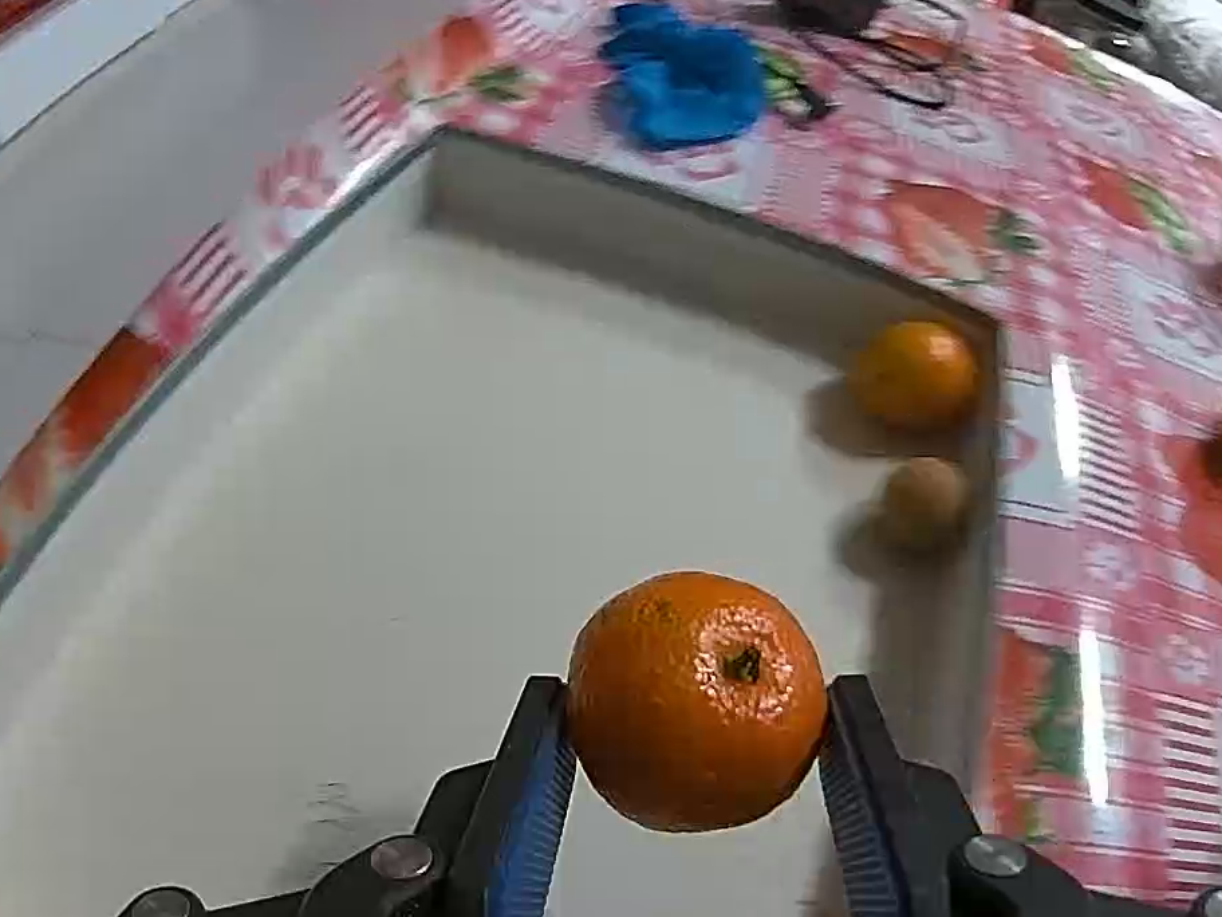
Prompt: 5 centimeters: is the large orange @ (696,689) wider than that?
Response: nope

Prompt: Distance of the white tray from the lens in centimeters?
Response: 23.7 centimeters from the camera.

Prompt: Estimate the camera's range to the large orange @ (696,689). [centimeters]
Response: Around 10.1 centimeters.

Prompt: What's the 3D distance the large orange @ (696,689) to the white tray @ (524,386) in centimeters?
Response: Looks like 15.5 centimeters.

